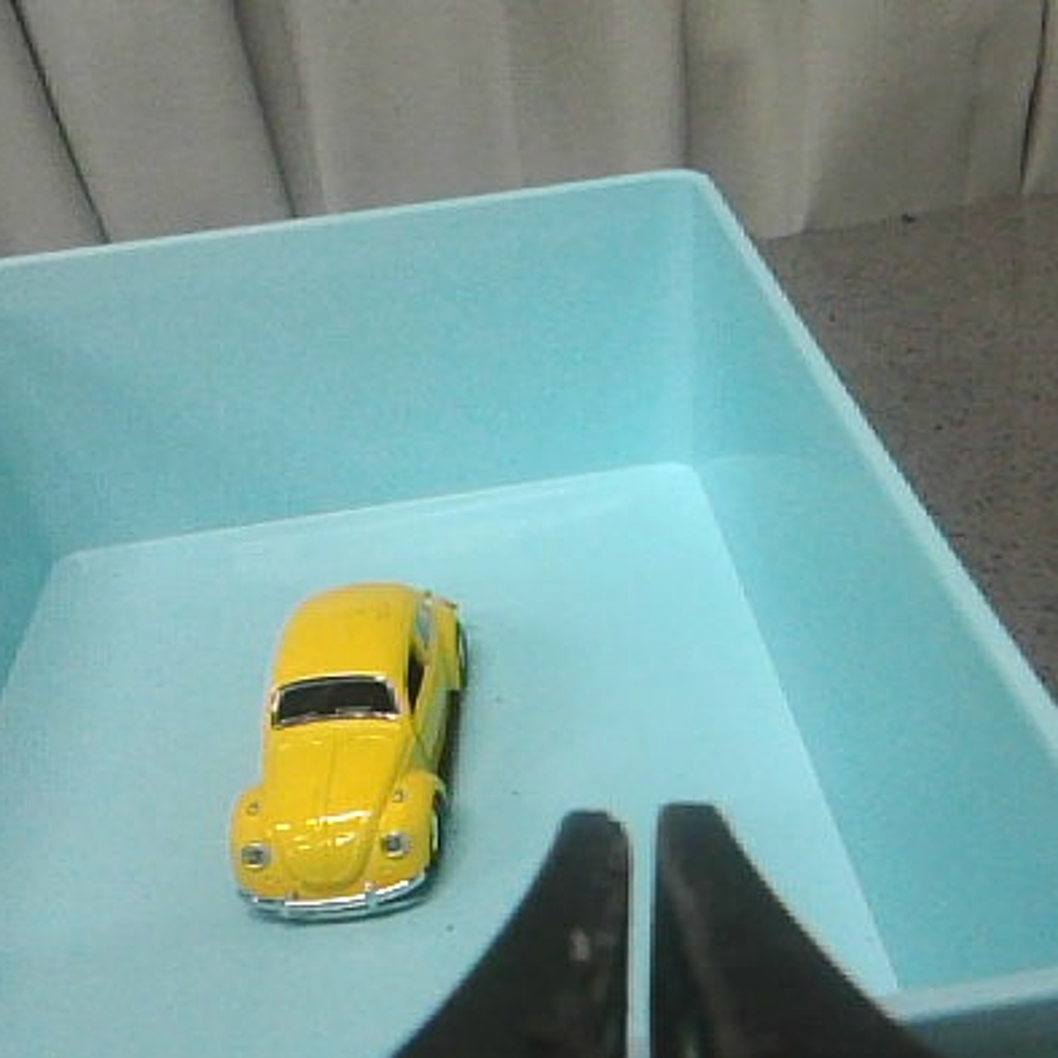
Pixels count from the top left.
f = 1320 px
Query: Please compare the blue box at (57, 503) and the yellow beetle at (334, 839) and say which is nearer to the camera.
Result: That would be the yellow beetle.
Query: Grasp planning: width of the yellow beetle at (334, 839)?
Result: Approximately 4.3 centimetres.
